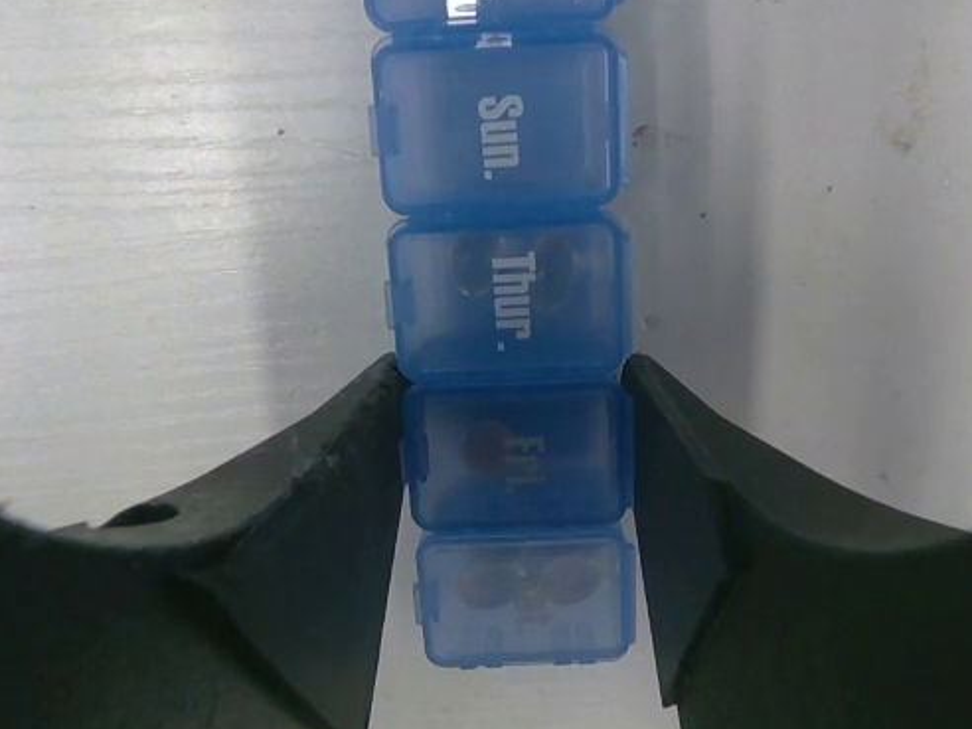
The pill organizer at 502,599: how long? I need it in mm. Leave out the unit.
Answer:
39
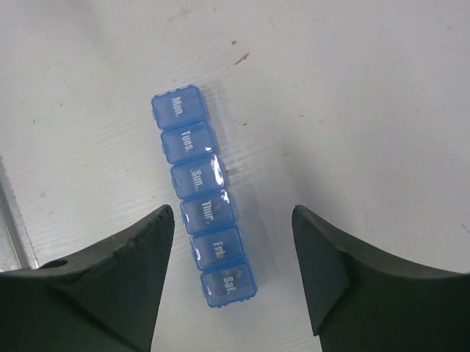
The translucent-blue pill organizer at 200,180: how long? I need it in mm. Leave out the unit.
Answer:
168
